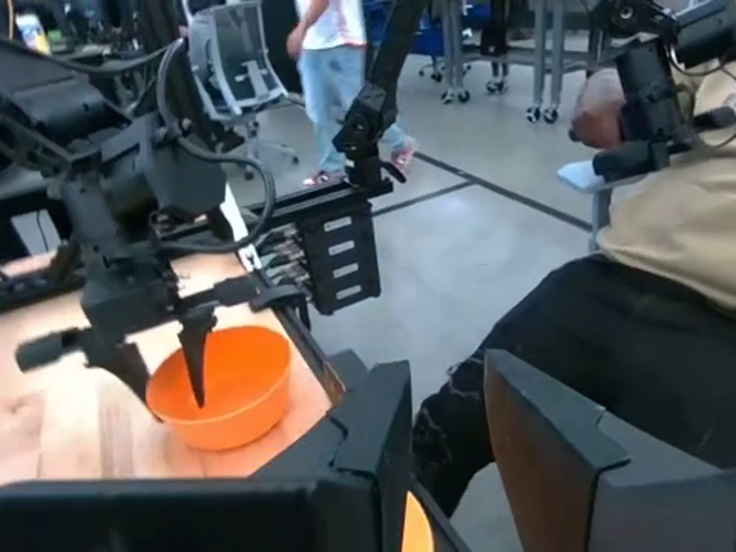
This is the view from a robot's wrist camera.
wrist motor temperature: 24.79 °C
Distance between the table seen at (69, 417) and the point at (22, 338) please
(Unit: cm) -> 20.7 cm
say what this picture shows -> A black robot arm has its gripper fingers at an orange bowl on a wooden table, with the camera's own gripper jaws in the foreground and people nearby.
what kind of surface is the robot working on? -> It's a light wooden tabletop with a dark edge.
what depth is the table seen at (69, 417) at
(Unit: cm) -> 49.2 cm
I'm checking: the point at (22, 338) further than 30 cm from the camera? -> yes
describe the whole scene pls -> A black robot arm reaches down to an orange bowl on a light wood table, while dark gripper jaws fill the bottom of the view. Someone in dark pants and a tan top sits on the right, and another person in jeans stands in the background. Behind them are a grey floor with dark lines, an office chair and some wheeled furniture.
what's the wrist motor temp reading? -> The wrist motor is at 24.79 °C.
